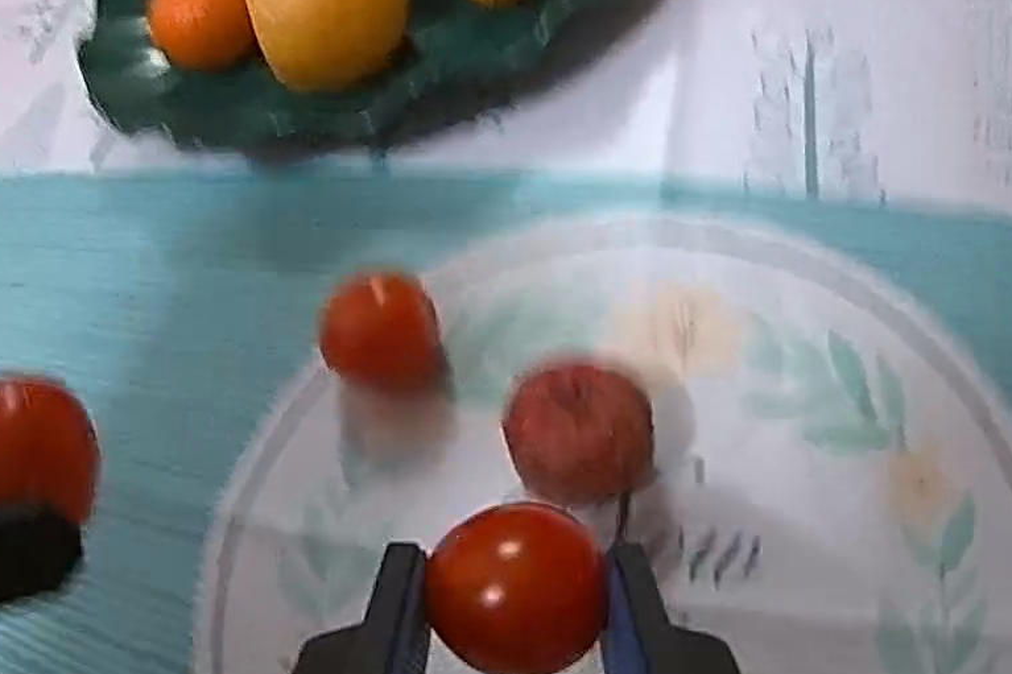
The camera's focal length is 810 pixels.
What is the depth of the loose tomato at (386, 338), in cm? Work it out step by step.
Physical span ~ 3.0 cm
Opposite edges: (318, 347), (441, 331)
Apparent span = sqrt((441 - 318)**2 + (347 - 331)**2) = 124 px
Depth = focal length * physical span / apparent span = 810 * 3.0 / 124 = 19.6 cm
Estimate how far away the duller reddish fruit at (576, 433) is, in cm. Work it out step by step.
Physical span ~ 3.1 cm
Opposite edges: (502, 433), (655, 433)
Apparent span = 655 - 502 = 153 px
Depth = focal length * physical span / apparent span = 810 * 3.1 / 153 = 16.4 cm
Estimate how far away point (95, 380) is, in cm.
22.5
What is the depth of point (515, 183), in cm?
22.3
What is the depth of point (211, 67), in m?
0.266
